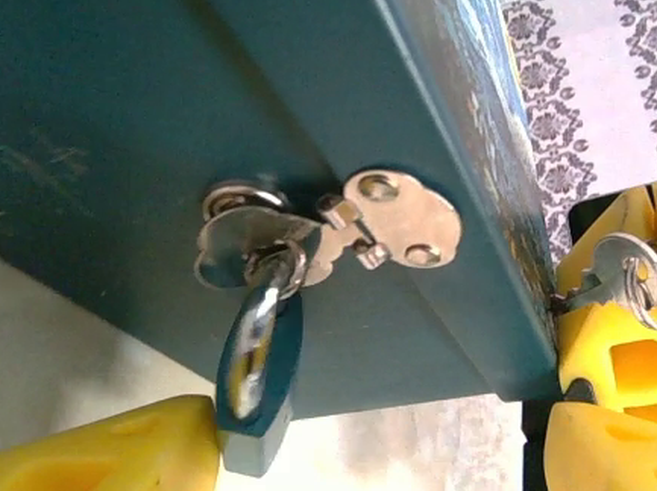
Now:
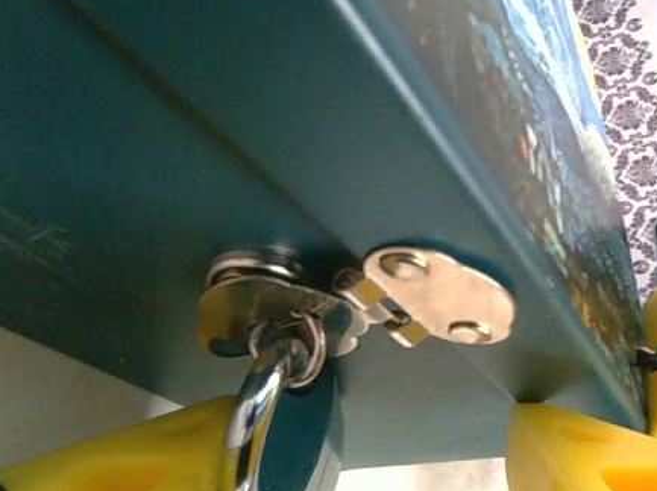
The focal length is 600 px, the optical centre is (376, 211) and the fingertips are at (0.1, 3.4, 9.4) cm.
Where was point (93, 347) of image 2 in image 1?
[78, 279]
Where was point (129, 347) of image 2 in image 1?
[114, 279]
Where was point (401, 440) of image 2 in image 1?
[345, 382]
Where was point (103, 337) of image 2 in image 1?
[92, 267]
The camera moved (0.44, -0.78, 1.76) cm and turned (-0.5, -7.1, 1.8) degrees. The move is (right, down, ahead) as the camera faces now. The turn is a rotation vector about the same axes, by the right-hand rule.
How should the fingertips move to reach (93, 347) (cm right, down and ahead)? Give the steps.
Match in image 1: (78, 279)
Lens distortion: small
Without the rotation = (78, 279) rotated by (0.5, 7.1, -1.8) degrees = (168, 278)
Disparity in x = 168 − 93 = 75 px
Pixels from centre = 168 − 376 = -208 px
Depth = (focal length × move right − pixels from centre × move ahead) ÷ disparity = (600 × 0.44 − (-208) × 1.76) ÷ 75 = (264 − (-366.08)) ÷ 75 = 630.08 ÷ 75 = 8.4 cm
Right of the camera = (x − centre x) × depth ÷ focal length = (93 − 376) × 8.4 ÷ 600 = -4.0 cm
Down from the camera = (y − centre y) × depth ÷ focal length = (347 − 211) × 8.4 ÷ 600 = 1.9 cm
Offset = (right, down, depth) − fingertips = (-4.0, 1.9, 8.4) − (0.1, 3.4, 9.4) = (-4.1, -1.5, -1.0) cm
Between the fingers? maybe
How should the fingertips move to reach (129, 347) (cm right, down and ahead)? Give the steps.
Match in image 1: (114, 279)
Lens distortion: small
Without the rotation = (114, 279) rotated by (0.5, 7.1, -1.8) degrees = (201, 278)
Disparity in x = 201 − 129 = 72 px
Pixels from centre = 201 − 376 = -175 px
Depth = (focal length × move right − pixels from centre × move ahead) ÷ disparity = (600 × 0.44 − (-175) × 1.76) ÷ 72 = (264 − (-308)) ÷ 72 = 572 ÷ 72 = 7.9 cm
Right of the camera = (x − centre x) × depth ÷ focal length = (129 − 376) × 7.9 ÷ 600 = -3.3 cm
Down from the camera = (y − centre y) × depth ÷ focal length = (347 − 211) × 7.9 ÷ 600 = 1.8 cm
Offset = (right, down, depth) − fingertips = (-3.3, 1.8, 7.9) − (0.1, 3.4, 9.4) = (-3.4, -1.6, -1.5) cm
Between the fingers? no
